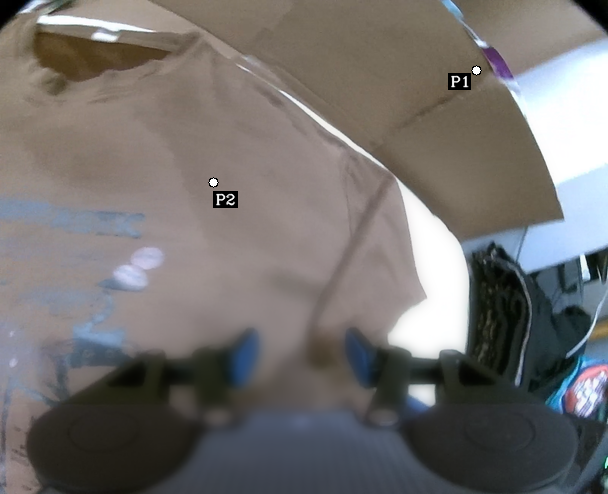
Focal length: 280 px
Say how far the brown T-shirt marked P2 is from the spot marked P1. Just about 30.2 centimetres.
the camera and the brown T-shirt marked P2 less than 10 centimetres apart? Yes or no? no
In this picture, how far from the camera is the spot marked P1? Approximately 20.7 centimetres.
